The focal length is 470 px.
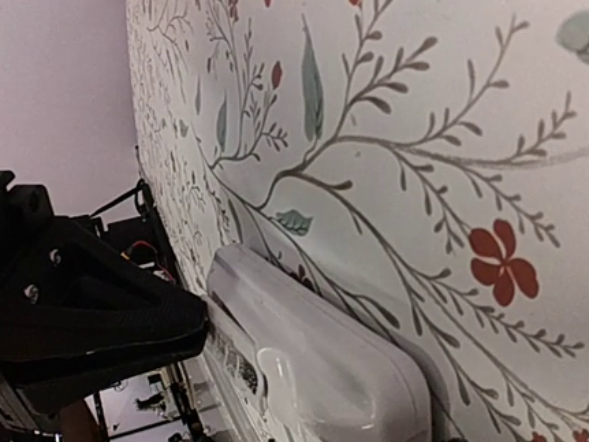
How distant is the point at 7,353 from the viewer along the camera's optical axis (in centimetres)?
14.1

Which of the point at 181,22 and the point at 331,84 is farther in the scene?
the point at 181,22

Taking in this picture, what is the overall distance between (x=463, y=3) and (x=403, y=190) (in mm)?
38

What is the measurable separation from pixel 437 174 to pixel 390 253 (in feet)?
0.083

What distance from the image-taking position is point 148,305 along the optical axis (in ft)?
0.551

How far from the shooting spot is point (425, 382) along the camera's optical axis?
0.296 ft

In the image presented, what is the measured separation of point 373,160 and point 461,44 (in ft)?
0.115

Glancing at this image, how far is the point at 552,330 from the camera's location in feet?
0.194

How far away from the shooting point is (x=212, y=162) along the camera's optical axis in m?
0.232

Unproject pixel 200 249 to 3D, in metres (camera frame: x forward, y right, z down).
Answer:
(0.322, -0.066, 0.020)

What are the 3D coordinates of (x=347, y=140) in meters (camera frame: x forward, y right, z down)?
(0.103, 0.012, -0.018)

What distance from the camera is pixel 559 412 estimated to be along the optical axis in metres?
0.060

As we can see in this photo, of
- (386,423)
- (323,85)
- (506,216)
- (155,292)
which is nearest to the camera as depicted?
(506,216)

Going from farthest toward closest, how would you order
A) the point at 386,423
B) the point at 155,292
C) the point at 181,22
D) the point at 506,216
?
the point at 181,22 → the point at 155,292 → the point at 386,423 → the point at 506,216

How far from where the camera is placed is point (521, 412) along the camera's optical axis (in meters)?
0.068

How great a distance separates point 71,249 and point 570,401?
0.177m

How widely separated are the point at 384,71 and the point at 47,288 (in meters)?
0.147

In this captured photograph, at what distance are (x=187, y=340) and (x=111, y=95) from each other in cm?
62.0

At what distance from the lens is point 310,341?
4.32 inches

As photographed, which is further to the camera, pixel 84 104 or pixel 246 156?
pixel 84 104

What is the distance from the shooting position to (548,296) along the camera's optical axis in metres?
0.059

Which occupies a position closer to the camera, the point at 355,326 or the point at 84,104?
the point at 355,326

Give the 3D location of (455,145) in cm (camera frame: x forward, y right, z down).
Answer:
(7.1, 2.6, -1.2)
